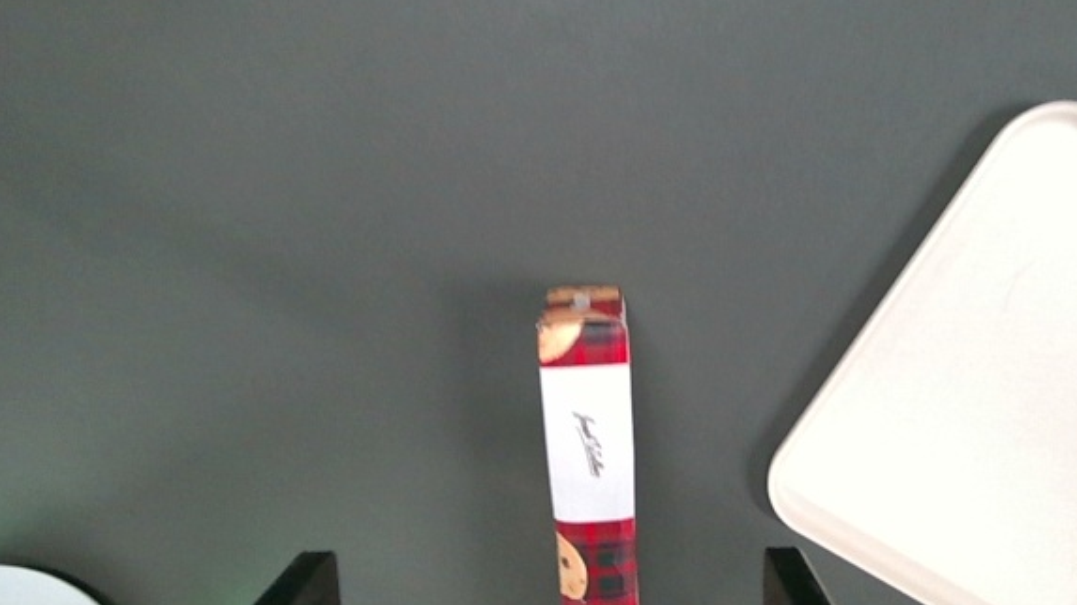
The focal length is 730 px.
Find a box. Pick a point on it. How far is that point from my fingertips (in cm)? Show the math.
Where the fingertips would meet: at (545, 551), depth ≈ 16.3 cm
Box: at (583, 322), depth ≈ 31.9 cm
Forward = object depth - fingertip depth = 31.9 - 16.3 = 15.6 cm
Right of the fingertips ≈ 0.5 cm
Down from the fingertips ≈ -5.1 cm
Distance = √(forward² + right² + down²) = √(15.6² + 0.5² + (-5.1)²) = 16.4 cm
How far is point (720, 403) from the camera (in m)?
0.41
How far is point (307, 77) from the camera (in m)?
0.38
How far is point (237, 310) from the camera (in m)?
0.40
